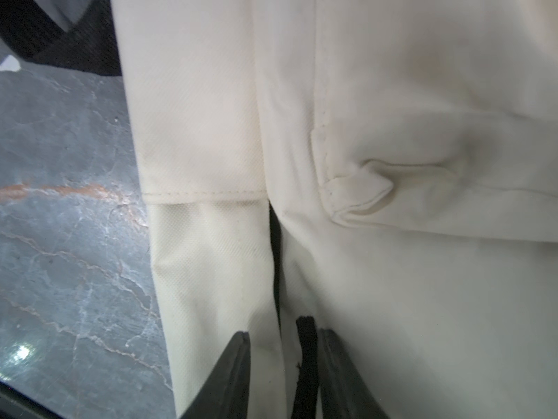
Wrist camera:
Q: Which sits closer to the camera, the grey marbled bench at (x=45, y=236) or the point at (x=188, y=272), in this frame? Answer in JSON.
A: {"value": "point at (x=188, y=272)"}
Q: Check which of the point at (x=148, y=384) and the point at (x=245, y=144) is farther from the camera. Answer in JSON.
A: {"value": "point at (x=148, y=384)"}
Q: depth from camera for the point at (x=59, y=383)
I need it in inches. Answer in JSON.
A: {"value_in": 5.6}
